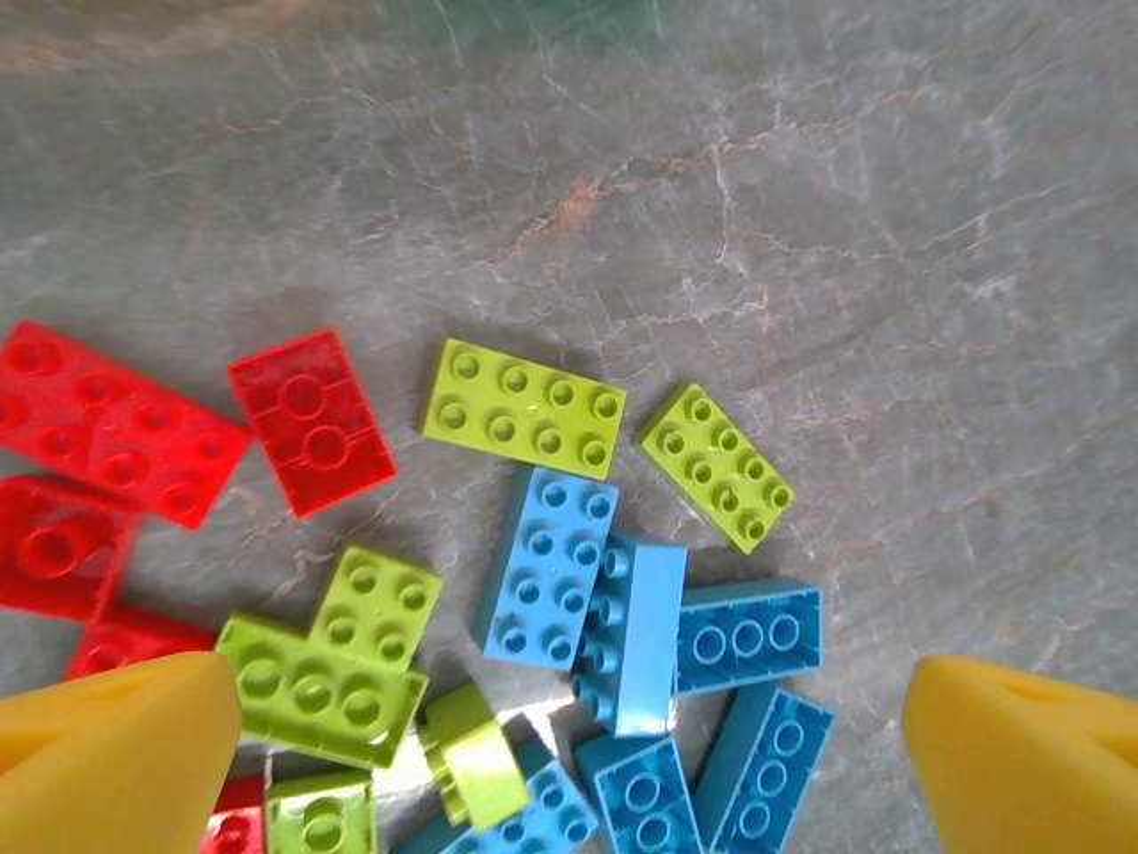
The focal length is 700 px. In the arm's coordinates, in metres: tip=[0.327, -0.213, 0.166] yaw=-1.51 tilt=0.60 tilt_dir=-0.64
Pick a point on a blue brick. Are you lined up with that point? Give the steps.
Blue brick: pixel (553, 568)
Going straight down, the gripper lands at: (393, 534)
Gap right in the image ≈ 0.048 m
Gap up in the image ≈ -0.011 m
Image right, in the arm's axes = (cos(yaw), sin(yaw)) = (cos(-1.51), sin(-1.51)) = (0.061, -0.998)
Image up, in the arm's axes = (-sin(yaw), cos(yaw)) = (0.998, 0.061)
Move = gap right · image right + gap up · image up = 0.048 · (0.061, -0.998) + (-0.011) · (0.998, 0.061) = (-0.008, -0.049) m
Target = tip + move = (0.327, -0.213) + (-0.008, -0.049) = (0.319, -0.262) m
Length of the move = √((-0.008)² + (-0.049)²) = 0.050 m
Lined up (within 0.02 m)? 0.050 ≥ 0.02, so no
